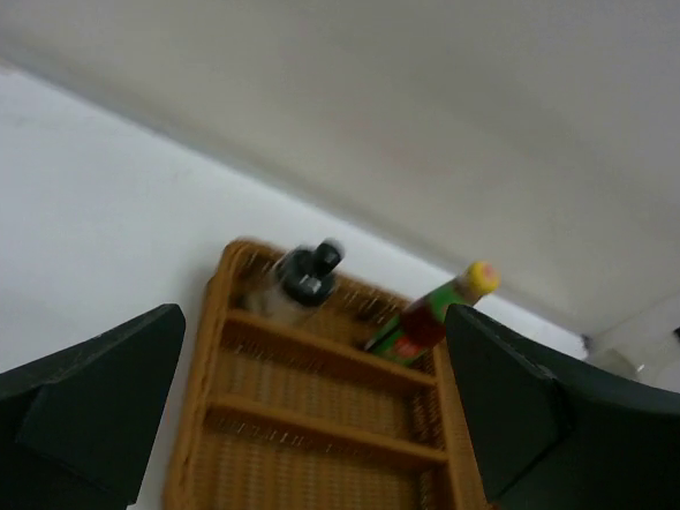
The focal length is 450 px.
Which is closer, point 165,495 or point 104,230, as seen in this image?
point 165,495

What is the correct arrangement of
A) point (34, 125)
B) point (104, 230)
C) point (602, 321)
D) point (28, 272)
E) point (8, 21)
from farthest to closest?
point (602, 321) > point (8, 21) > point (34, 125) > point (104, 230) > point (28, 272)

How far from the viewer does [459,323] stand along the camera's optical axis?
136mm

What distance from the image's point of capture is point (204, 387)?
0.360 m

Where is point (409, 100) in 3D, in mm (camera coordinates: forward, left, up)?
(591, -91, 200)

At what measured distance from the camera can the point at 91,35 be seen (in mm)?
548

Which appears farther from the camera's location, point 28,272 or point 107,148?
point 107,148

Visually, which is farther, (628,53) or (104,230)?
(628,53)

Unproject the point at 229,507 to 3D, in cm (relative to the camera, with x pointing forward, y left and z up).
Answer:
(36.0, 9.0, -20.7)

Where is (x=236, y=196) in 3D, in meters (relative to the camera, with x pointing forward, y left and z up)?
(0.611, 0.141, 0.079)

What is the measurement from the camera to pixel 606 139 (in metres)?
0.615

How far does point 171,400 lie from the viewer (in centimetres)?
39.6

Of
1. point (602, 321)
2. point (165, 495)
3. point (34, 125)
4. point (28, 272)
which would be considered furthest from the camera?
point (602, 321)

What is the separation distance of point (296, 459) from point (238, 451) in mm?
59

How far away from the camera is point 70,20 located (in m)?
0.537

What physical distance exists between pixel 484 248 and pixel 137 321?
723 millimetres

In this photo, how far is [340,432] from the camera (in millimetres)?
401

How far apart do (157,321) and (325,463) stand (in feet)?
1.166

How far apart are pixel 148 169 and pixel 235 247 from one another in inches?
7.38

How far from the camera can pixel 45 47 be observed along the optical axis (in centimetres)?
56.1

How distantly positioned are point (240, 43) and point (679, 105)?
1.815 feet

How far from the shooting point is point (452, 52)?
0.542 metres

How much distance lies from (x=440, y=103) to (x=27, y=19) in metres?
0.523
